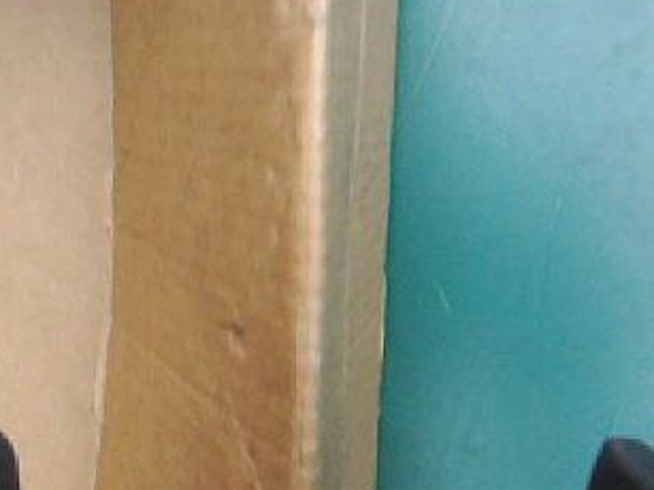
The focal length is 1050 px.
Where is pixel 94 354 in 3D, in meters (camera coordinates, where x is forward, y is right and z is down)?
(0.267, -0.059, 0.028)

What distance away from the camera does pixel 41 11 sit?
0.865ft

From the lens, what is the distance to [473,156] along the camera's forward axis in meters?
0.248

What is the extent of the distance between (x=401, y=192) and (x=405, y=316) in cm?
3.0

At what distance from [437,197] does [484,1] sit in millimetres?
47

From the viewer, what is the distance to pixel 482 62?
24.6cm

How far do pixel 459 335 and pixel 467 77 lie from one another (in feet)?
0.200

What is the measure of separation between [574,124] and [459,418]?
7.4cm

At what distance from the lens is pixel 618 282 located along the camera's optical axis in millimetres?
245

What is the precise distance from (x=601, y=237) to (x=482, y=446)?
2.23 inches

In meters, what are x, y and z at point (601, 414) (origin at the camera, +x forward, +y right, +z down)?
(0.247, 0.063, 0.039)

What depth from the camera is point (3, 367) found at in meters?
0.272

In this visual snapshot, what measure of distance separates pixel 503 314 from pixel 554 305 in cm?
1.2

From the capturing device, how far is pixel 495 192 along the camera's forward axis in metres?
0.248

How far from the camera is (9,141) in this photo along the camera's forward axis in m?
0.267

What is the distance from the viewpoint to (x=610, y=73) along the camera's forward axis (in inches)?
9.53

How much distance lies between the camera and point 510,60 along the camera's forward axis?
0.245 m

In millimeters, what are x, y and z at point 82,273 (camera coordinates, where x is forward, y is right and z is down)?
(266, -62, 7)
